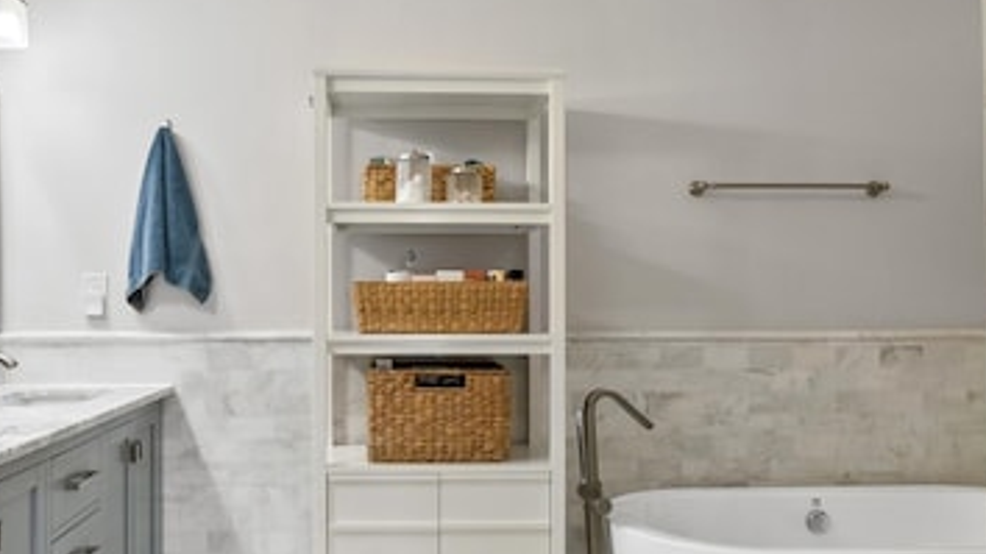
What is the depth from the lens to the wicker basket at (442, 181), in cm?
277.7
